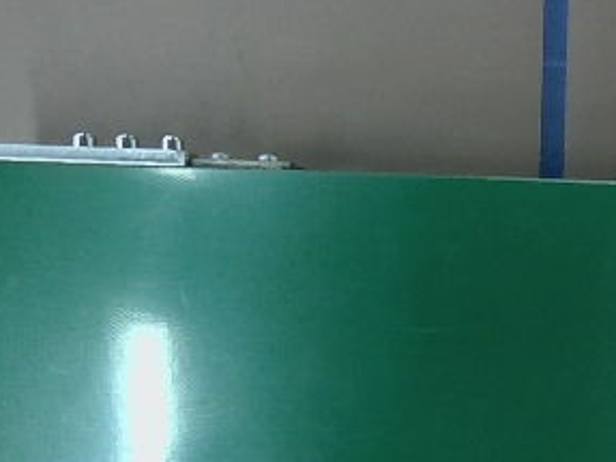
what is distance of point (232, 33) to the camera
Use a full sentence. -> The photo places point (232, 33) at a depth of 40.5 cm.
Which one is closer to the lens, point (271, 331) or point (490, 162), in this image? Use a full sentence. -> In the comparison between point (271, 331) and point (490, 162), the closer to the camera is point (271, 331).
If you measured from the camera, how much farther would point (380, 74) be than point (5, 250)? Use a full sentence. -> The camera's distance to point (380, 74) is greater than its distance to point (5, 250) by 5.8 cm.
